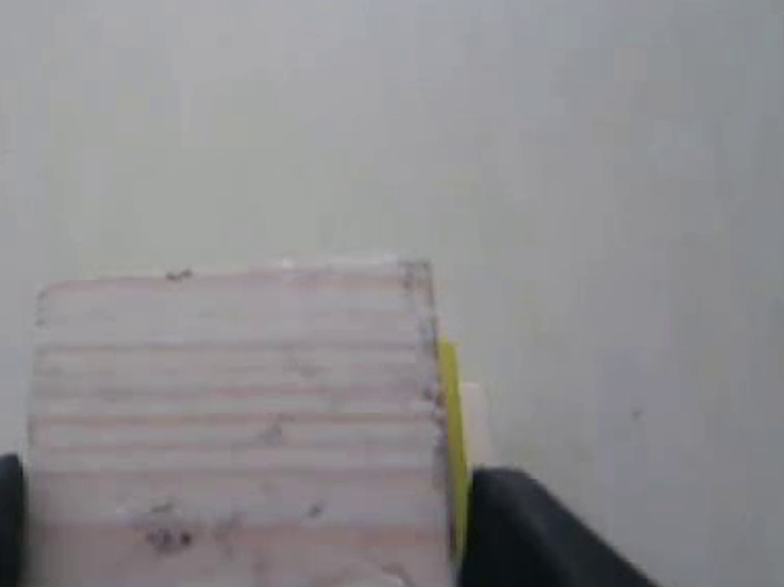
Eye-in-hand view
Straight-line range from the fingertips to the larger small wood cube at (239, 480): 1.0 centimetres.
